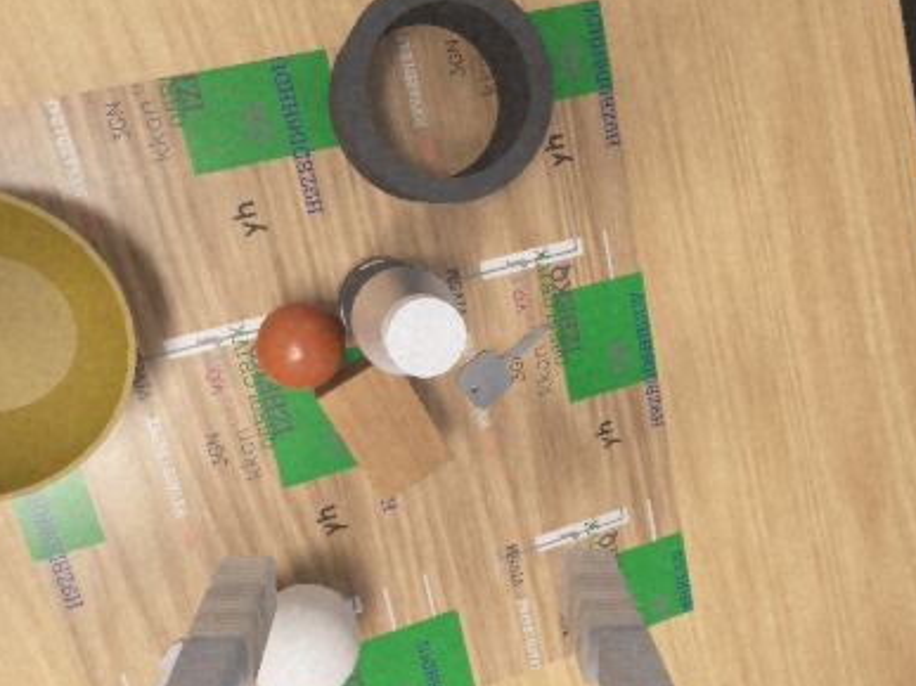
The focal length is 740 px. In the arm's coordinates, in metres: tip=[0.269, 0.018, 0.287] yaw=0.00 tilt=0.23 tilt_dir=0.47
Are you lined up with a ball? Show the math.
Ball: at (299, 346)
Spot straight below the gripper: (324, 357)
Offset right in the image ≈ -0.011 m
Offset up in the image ≈ 0.006 m
Image right, in the arm's axes = (cos(yaw), sin(yaw)) = (cos(0.00), sin(0.00)) = (1.000, 0.000)
Image up, in the arm's axes = (-sin(yaw), cos(yaw)) = (0.000, 1.000)
Move = offset right * image right + offset up * image up = -0.011 * (1.000, 0.000) + 0.006 * (0.000, 1.000) = (-0.011, 0.006) m
New position = tip + move = (0.269, 0.018) + (-0.011, 0.006) = (0.258, 0.024) m
Length of the move = sqrt((-0.011)^2 + 0.006^2) = 0.013 m
Lined up (within 0.02 m)? 0.013 < 0.02, so yes
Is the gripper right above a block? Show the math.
Block: at (384, 426)
Spot straight below the gripper: (324, 357)
Offset right in the image ≈ 0.030 m
Offset up in the image ≈ -0.040 m
Image right, in the arm's axes = (cos(yaw), sin(yaw)) = (cos(0.00), sin(0.00)) = (1.000, 0.000)
Image up, in the arm's axes = (-sin(yaw), cos(yaw)) = (0.000, 1.000)
Move = offset right * image right + offset up * image up = 0.030 * (1.000, 0.000) + (-0.040) * (0.000, 1.000) = (0.030, -0.040) m
New position = tip + move = (0.269, 0.018) + (0.030, -0.040) = (0.299, -0.022) m
Length of the move = sqrt(0.030^2 + (-0.040)^2) = 0.050 m
Lined up (within 0.02 m)? 0.050 >= 0.02, so no
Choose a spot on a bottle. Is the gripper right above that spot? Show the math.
Bottle: at (401, 315)
Spot straight below the gripper: (324, 357)
Offset right in the image ≈ 0.023 m
Offset up in the image ≈ 0.030 m
Image right, in the arm's axes = (cos(yaw), sin(yaw)) = (cos(0.00), sin(0.00)) = (1.000, 0.000)
Image up, in the arm's axes = (-sin(yaw), cos(yaw)) = (0.000, 1.000)
Move = offset right * image right + offset up * image up = 0.023 * (1.000, 0.000) + 0.030 * (0.000, 1.000) = (0.023, 0.030) m
New position = tip + move = (0.269, 0.018) + (0.023, 0.030) = (0.292, 0.048) m
Length of the move = sqrt(0.023^2 + 0.030^2) = 0.038 m
Lined up (within 0.02 m)? 0.038 >= 0.02, so no
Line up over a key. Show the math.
Key: at (493, 370)
Spot straight below the gripper: (324, 357)
Offset right in the image ≈ 0.094 m
Offset up in the image ≈ -0.020 m
Image right, in the arm's axes = (cos(yaw), sin(yaw)) = (cos(0.00), sin(0.00)) = (1.000, 0.000)
Image up, in the arm's axes = (-sin(yaw), cos(yaw)) = (0.000, 1.000)
Move = offset right * image right + offset up * image up = 0.094 * (1.000, 0.000) + (-0.020) * (0.000, 1.000) = (0.094, -0.020) m
New position = tip + move = (0.269, 0.018) + (0.094, -0.020) = (0.363, -0.002) m
Length of the move = sqrt(0.094^2 + (-0.020)^2) = 0.096 m
Already lined up (within 0.02 m)? 0.096 >= 0.02, so no
